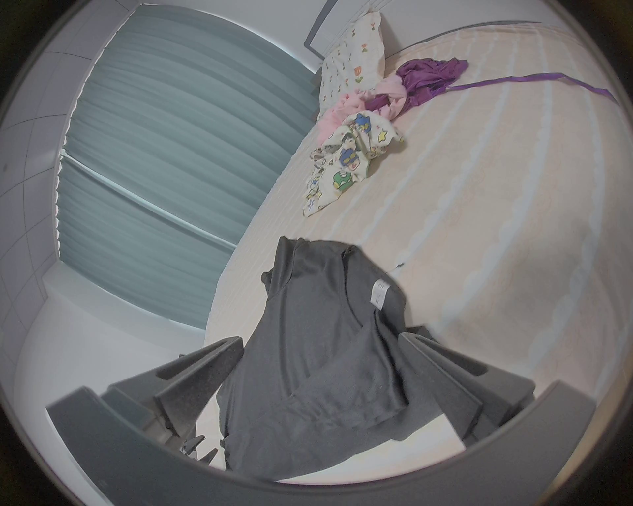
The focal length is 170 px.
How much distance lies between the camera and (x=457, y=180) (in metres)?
0.156

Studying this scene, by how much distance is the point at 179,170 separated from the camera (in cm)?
116.0

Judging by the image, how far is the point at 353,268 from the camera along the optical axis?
0.235m

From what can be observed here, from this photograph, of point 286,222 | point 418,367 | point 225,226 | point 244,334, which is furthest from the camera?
point 225,226

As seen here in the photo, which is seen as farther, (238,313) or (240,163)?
(240,163)

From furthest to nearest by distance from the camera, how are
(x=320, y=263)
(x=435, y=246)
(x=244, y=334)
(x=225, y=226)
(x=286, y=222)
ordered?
(x=225, y=226)
(x=286, y=222)
(x=244, y=334)
(x=320, y=263)
(x=435, y=246)

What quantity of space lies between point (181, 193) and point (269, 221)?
1.191m

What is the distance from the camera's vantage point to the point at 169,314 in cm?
177.2

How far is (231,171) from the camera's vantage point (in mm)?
1327

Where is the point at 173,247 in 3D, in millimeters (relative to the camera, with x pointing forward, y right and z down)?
(1455, -1471, -51)

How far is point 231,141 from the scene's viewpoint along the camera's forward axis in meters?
1.203

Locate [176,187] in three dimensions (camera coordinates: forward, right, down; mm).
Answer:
(1217, -1258, -591)

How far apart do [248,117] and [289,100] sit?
38.2cm

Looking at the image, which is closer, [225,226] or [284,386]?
[284,386]

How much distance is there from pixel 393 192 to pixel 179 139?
1729 millimetres

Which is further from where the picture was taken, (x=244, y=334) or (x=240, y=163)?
(x=240, y=163)

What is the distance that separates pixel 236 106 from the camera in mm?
1060

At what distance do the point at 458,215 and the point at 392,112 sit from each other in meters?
0.306

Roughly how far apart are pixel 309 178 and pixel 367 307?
0.465 meters

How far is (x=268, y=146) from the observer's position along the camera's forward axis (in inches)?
52.11

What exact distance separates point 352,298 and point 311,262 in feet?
0.370

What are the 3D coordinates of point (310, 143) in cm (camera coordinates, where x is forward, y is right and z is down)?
(85.6, -3.1, -60.7)

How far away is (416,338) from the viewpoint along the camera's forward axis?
7.6 cm
